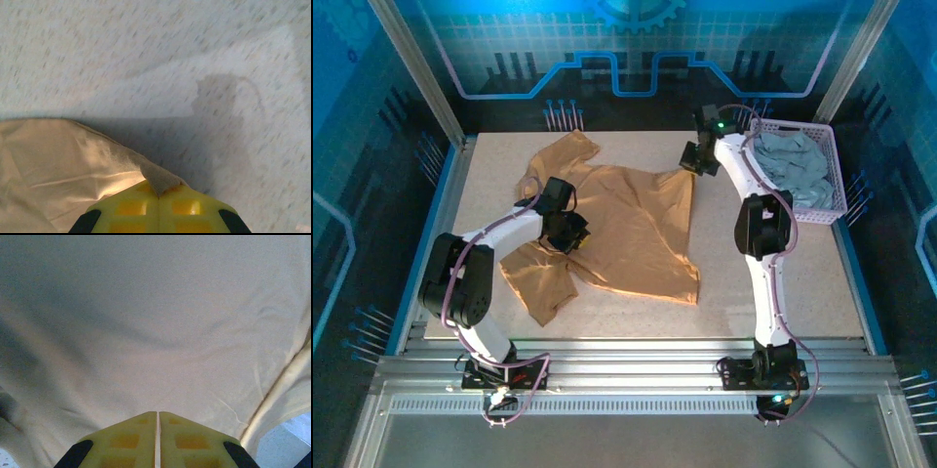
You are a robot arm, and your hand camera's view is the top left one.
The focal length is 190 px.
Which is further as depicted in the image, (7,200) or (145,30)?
(7,200)

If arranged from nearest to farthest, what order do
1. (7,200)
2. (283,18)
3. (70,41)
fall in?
(283,18) < (70,41) < (7,200)

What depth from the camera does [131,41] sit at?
0.167 m

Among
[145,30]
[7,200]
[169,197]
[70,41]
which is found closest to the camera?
[169,197]

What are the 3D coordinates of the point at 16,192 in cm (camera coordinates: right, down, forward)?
(-16.8, 8.9, 22.5)

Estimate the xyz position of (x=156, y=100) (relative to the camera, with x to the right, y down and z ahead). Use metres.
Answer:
(0.000, -0.016, 0.168)

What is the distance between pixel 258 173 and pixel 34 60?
24.1 centimetres

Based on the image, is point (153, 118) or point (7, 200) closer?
point (153, 118)

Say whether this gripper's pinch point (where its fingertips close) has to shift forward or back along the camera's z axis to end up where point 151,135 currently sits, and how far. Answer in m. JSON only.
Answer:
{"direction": "forward", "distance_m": 0.081}

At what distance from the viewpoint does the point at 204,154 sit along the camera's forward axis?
0.163m

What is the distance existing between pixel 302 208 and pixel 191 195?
0.133 meters

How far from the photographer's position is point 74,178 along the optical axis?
19.8cm

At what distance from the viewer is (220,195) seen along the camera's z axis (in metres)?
0.165

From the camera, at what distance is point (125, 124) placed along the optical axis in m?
0.180

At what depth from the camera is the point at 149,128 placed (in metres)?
0.174

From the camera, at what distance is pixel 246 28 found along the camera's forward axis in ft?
0.461

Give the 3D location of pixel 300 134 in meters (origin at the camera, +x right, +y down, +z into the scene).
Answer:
(0.108, 0.012, 0.141)

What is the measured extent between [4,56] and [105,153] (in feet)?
0.528

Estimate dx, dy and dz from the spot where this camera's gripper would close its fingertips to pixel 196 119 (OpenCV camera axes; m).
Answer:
(0.033, -0.034, 0.068)

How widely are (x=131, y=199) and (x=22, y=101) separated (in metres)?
0.206

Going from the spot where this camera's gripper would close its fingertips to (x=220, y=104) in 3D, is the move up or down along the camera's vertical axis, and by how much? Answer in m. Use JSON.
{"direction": "up", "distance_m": 0.046}

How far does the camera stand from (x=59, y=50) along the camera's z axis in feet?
0.618

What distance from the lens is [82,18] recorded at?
176mm

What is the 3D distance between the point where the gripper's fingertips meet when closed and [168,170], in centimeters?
8.3

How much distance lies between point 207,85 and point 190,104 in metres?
0.021

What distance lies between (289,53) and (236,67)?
0.037 meters
